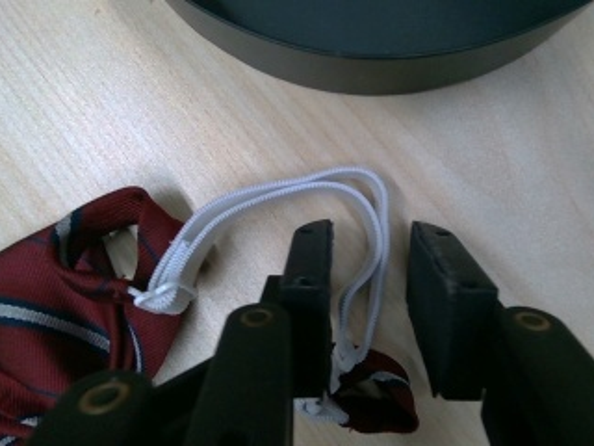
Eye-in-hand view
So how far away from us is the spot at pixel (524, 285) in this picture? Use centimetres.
10.5 centimetres
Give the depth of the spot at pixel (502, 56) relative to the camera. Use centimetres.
8.8 centimetres
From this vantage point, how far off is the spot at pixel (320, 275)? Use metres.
0.071 metres
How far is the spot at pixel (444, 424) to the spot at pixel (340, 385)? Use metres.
0.039 metres
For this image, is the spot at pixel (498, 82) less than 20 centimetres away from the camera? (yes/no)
Yes
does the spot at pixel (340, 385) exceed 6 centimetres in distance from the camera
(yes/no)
Yes
